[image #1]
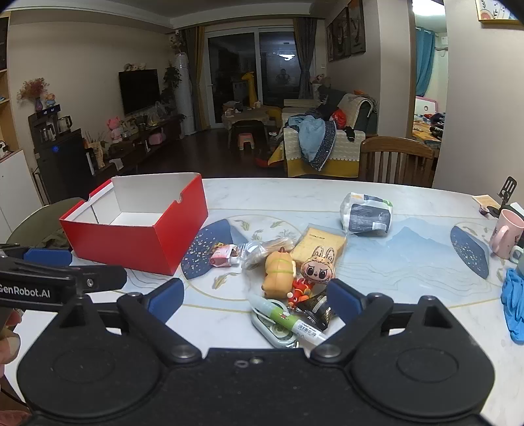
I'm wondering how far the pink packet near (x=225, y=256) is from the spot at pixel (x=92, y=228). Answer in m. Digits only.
0.262
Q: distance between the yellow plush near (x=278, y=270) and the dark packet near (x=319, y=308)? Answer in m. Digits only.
0.082
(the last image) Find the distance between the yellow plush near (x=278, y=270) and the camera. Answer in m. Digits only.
0.351
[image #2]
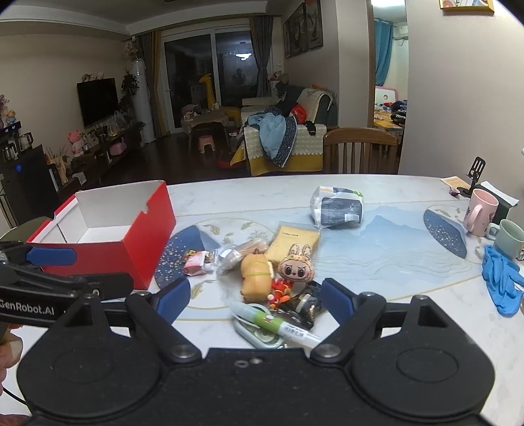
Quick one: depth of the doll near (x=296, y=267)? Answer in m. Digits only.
0.342
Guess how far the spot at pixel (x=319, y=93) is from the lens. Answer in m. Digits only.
1.903
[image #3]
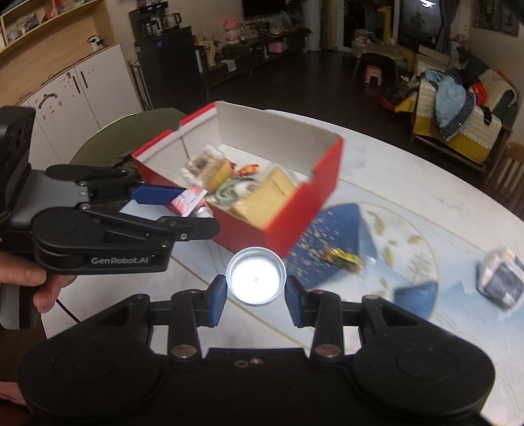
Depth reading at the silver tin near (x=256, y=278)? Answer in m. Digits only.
0.152
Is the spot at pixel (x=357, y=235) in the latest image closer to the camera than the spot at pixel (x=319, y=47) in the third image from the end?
yes
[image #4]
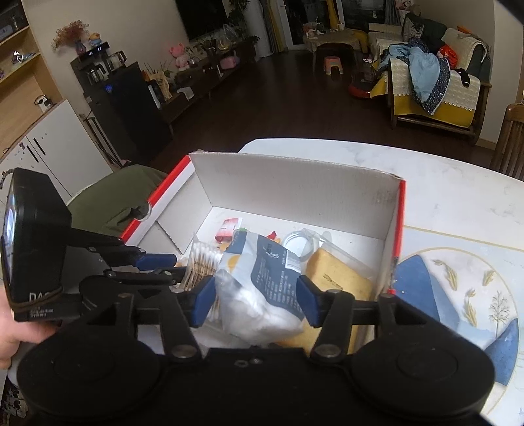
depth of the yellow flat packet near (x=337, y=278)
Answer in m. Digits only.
0.225
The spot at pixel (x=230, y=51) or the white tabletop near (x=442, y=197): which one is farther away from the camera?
spot at pixel (x=230, y=51)
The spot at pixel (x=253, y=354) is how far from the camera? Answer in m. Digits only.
0.057
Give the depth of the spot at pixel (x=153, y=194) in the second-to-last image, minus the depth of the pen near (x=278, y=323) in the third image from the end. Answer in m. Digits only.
-0.081
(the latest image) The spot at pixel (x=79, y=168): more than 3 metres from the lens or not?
no
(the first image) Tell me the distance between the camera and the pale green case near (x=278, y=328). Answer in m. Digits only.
0.304
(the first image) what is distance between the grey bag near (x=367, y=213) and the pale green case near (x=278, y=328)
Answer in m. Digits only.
0.304
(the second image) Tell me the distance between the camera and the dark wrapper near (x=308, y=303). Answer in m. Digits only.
0.309
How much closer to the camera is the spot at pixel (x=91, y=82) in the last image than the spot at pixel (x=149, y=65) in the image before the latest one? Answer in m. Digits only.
0.282
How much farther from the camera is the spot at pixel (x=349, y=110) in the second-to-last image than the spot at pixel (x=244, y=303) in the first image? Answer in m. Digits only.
1.671
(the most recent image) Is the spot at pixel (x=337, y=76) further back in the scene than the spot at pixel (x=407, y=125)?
yes
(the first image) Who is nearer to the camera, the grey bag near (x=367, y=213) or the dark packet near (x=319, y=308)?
dark packet
